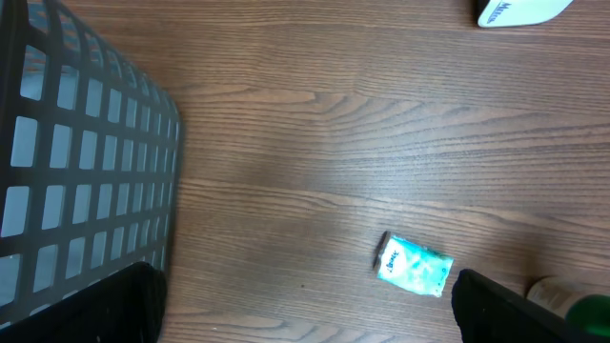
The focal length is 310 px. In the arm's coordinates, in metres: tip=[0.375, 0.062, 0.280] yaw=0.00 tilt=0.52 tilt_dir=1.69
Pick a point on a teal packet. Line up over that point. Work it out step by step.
Teal packet: at (414, 267)
Going straight down, the gripper lands at: (321, 213)
Error right in the picture ≈ 0.104 m
Error up in the picture ≈ -0.056 m
Picture right, in the arm's axes = (cos(yaw), sin(yaw)) = (cos(0.00), sin(0.00)) = (1.000, 0.000)
Picture up, in the arm's axes = (-sin(yaw), cos(yaw)) = (0.000, 1.000)
Move = error right * picture right + error up * picture up = 0.104 * (1.000, 0.000) + (-0.056) * (0.000, 1.000) = (0.104, -0.056) m
Target = tip + move = (0.375, 0.062) + (0.104, -0.056) = (0.479, 0.006) m
Length of the move = sqrt(0.104^2 + (-0.056)^2) = 0.118 m
Lined up before the move (within 0.02 m)? 0.118 >= 0.02, so no
